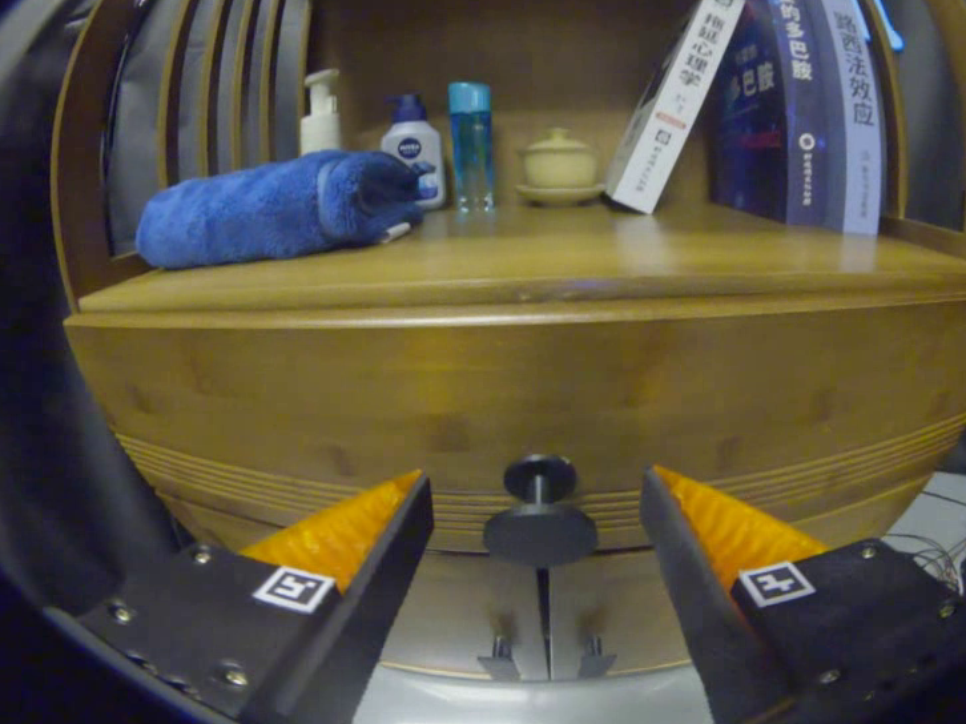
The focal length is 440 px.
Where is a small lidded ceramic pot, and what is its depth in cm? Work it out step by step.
Pixel: (559, 167)
Edges: (520, 167), (598, 167)
Apparent size = 598 - 520 = 78 px
True size ≈ 6.9 cm
Depth = focal length * true size / apparent size = 440 * 6.9 / 78 = 38.9 cm
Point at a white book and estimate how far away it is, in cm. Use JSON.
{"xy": [676, 100], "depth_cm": 28.3}
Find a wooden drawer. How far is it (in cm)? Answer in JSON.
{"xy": [532, 403], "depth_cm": 14.5}
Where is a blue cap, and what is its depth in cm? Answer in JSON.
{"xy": [409, 108], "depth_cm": 37.0}
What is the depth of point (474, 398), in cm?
14.4
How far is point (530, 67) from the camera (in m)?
0.416
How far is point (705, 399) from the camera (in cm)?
14.6
